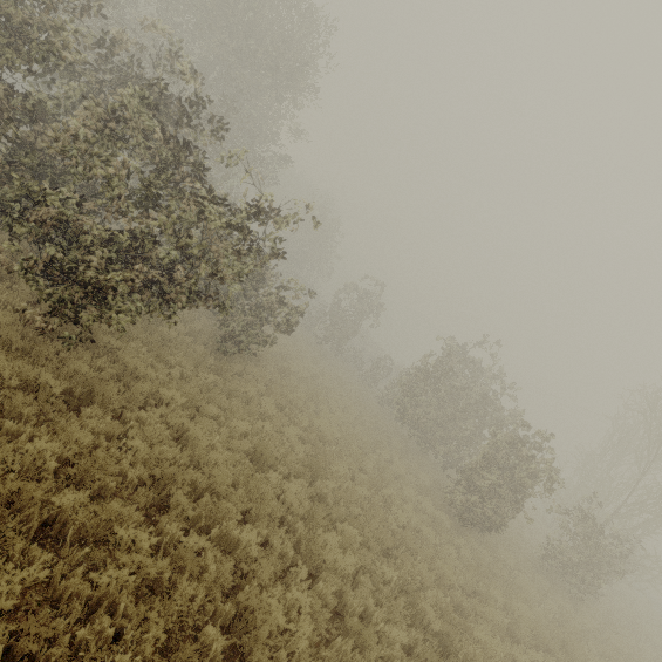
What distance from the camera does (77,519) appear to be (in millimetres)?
4674

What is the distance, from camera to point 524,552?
54.7ft

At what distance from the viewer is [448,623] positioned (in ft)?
25.4

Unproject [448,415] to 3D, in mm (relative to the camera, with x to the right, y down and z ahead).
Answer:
(6033, 4358, 19341)

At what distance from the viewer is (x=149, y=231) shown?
303 inches

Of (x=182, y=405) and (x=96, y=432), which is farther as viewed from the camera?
(x=182, y=405)

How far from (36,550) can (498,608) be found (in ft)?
35.8

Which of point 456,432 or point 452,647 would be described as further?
point 456,432

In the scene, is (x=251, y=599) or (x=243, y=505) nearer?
(x=251, y=599)

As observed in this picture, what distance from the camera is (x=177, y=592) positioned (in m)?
4.44

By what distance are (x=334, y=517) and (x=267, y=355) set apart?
9.78m

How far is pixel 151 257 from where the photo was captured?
7490 mm

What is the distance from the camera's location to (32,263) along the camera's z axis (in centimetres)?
616

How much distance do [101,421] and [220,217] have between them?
4.33m

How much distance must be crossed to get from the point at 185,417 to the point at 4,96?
7701mm

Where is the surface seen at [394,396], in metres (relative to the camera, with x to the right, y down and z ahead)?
(4.12, 4.29, 24.43)

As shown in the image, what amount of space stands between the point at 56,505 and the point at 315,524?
4783mm

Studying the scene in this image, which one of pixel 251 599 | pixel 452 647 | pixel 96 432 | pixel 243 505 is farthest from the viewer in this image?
pixel 452 647

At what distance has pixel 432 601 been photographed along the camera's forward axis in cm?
801

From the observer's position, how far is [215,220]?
25.4ft

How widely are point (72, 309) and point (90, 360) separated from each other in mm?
1518

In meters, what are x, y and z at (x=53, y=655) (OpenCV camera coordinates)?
(-2.57, 3.01, 3.48)

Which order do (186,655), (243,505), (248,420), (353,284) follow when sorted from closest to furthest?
(186,655) < (243,505) < (248,420) < (353,284)
